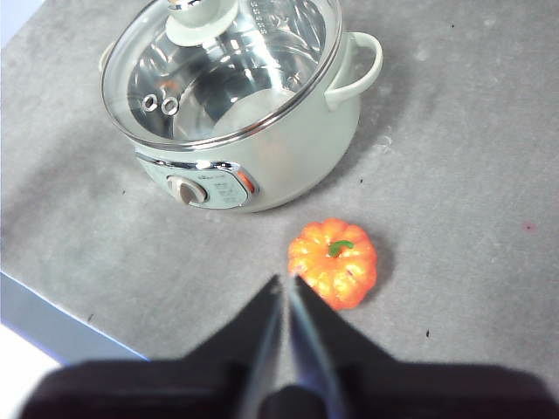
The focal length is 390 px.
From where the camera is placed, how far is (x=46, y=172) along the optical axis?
22.03 inches

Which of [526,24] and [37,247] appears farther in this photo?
[37,247]

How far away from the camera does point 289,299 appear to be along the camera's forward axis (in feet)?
0.378

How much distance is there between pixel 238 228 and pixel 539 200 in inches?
11.66

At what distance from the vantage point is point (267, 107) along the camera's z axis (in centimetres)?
48.8

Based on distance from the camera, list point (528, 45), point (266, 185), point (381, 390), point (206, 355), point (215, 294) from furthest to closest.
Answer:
point (528, 45), point (215, 294), point (266, 185), point (206, 355), point (381, 390)

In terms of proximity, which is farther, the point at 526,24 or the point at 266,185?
the point at 526,24

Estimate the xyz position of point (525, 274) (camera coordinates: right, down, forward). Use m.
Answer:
(0.204, 0.057, 0.337)

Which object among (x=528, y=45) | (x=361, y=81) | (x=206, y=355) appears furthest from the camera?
(x=528, y=45)

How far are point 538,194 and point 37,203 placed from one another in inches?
23.42

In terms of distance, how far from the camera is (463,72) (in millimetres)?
450

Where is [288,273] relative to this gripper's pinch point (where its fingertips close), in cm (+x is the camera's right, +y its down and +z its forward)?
(0.2, 4.0, 26.1)

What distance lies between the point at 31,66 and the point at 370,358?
83.0cm

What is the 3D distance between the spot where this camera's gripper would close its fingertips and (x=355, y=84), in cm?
23.6

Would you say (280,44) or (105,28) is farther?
(105,28)

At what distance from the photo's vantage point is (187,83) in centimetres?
47.6

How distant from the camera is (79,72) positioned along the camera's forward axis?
65.4cm

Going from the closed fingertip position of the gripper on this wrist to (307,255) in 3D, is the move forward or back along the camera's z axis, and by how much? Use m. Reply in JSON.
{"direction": "forward", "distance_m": 0.213}

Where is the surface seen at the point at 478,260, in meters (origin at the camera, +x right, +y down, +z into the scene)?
(0.171, 0.047, 0.352)

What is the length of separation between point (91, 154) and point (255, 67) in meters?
0.263

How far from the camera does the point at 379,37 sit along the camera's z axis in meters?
0.512

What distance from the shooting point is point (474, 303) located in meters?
0.337

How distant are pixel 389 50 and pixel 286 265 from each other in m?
0.304

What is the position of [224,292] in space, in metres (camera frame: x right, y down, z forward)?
(-0.063, 0.087, 0.404)

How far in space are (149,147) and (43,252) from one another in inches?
10.26

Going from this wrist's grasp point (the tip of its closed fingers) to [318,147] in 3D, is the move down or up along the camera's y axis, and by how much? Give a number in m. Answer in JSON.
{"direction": "up", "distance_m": 0.082}

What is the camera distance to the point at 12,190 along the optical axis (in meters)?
0.561
